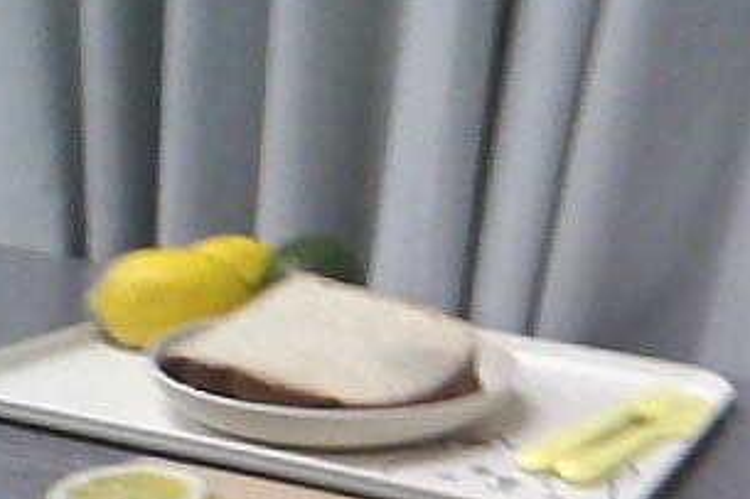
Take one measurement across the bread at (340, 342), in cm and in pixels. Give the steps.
True size ≈ 14.3 cm
Opposite edges: (202, 331), (474, 354)
Apparent size = √((474 − 202)² + (354 − 331)²) = 273 px
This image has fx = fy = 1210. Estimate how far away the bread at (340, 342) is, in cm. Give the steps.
Depth = focal length × true size ÷ apparent size = 1210 × 14.3 ÷ 273 = 63.4 cm
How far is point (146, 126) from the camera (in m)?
0.970
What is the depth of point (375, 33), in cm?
89.4
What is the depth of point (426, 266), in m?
0.860
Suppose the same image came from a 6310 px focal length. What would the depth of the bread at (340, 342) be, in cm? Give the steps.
Depth = focal length × true size ÷ apparent size = 6310 × 14.3 ÷ 273 = 330.5 cm
